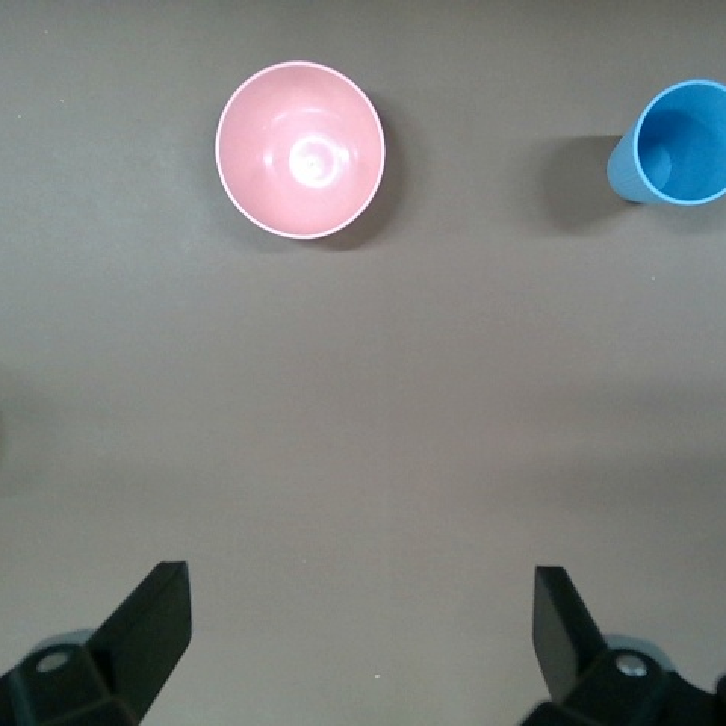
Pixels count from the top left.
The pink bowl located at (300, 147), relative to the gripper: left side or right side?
left
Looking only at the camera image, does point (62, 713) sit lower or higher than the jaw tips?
lower
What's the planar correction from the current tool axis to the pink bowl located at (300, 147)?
left 0.077 metres, up 0.207 metres
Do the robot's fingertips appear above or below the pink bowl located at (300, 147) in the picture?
below
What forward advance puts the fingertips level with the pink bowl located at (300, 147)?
0.369 metres
